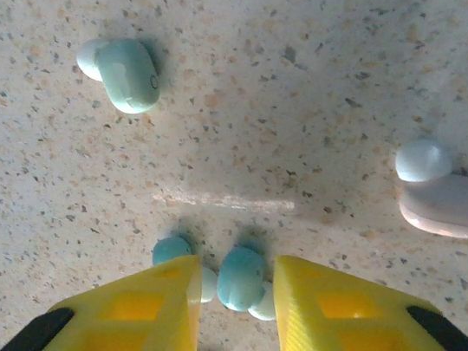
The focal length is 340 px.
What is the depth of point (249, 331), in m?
0.13
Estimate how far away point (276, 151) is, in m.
0.10
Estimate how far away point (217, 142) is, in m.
0.11
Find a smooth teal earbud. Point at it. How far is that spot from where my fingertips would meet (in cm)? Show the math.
Where the fingertips would meet: pixel (236, 272), depth: about 9.3 cm
Smooth teal earbud: pixel (120, 62), depth: about 9.3 cm
Ahead = object depth - fingertip depth = 9.3 - 9.3 = 0.0 cm
Right of the fingertips: about -3.2 cm
Down from the fingertips: about -5.8 cm
Straight-line distance = sqrt(ahead^2 + right^2 + down^2) = sqrt(0.0^2 + (-3.2)^2 + (-5.8)^2) = 6.6 cm
